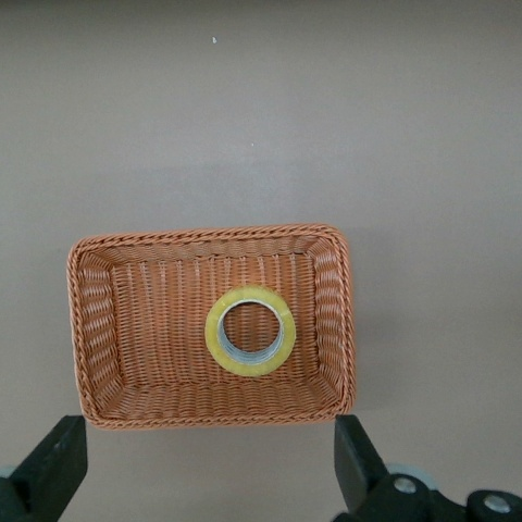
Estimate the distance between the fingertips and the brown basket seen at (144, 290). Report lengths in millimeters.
420 mm
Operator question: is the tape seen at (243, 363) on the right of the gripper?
yes
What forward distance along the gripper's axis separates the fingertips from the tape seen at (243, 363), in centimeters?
34.7 cm
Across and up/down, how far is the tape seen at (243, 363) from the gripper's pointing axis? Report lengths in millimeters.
15 mm right, 89 mm down
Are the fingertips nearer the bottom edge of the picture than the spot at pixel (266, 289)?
yes
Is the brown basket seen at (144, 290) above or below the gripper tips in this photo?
above
